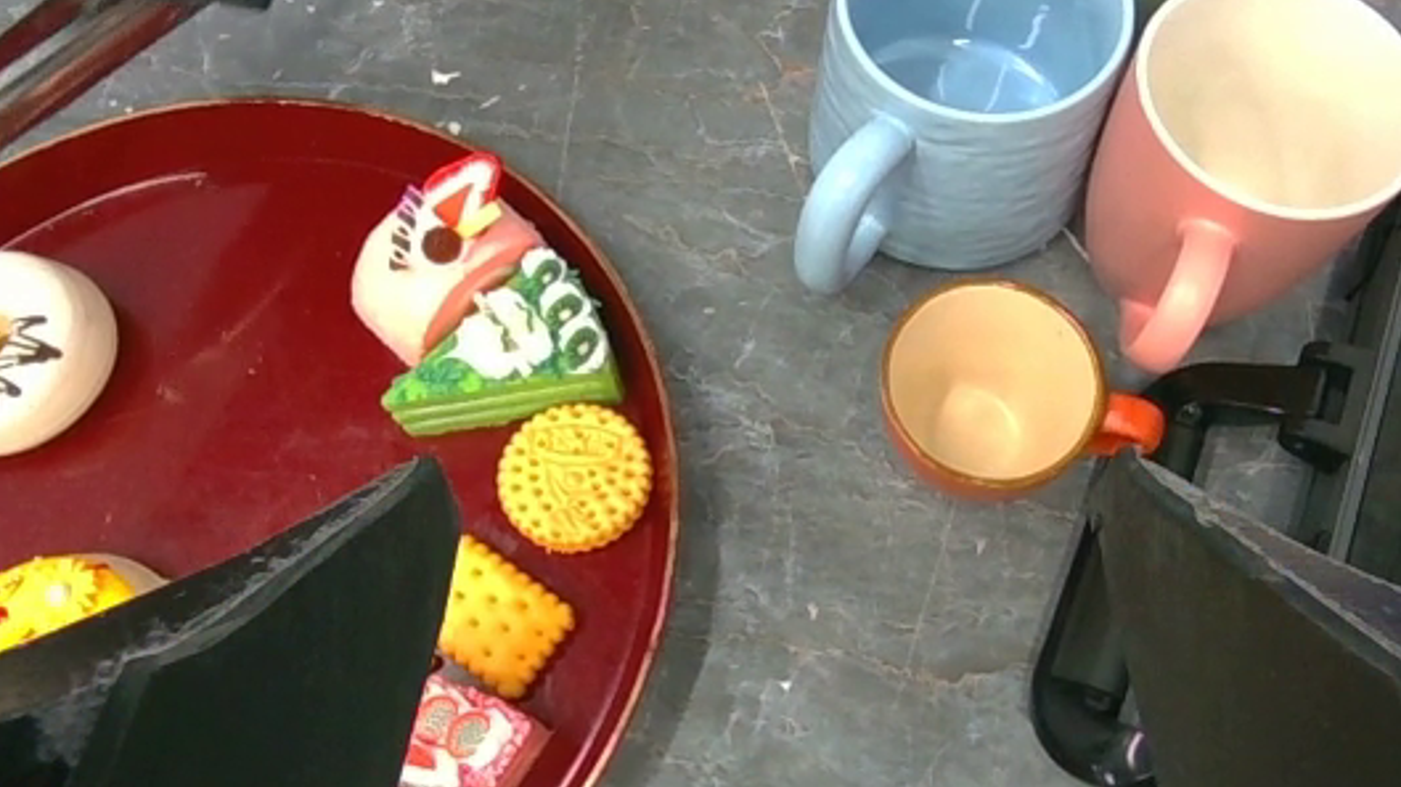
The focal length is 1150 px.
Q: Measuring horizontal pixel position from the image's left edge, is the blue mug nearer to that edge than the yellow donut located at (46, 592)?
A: No.
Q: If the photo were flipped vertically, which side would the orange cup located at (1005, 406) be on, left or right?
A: Right.
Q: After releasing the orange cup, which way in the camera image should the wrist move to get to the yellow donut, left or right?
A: Left.
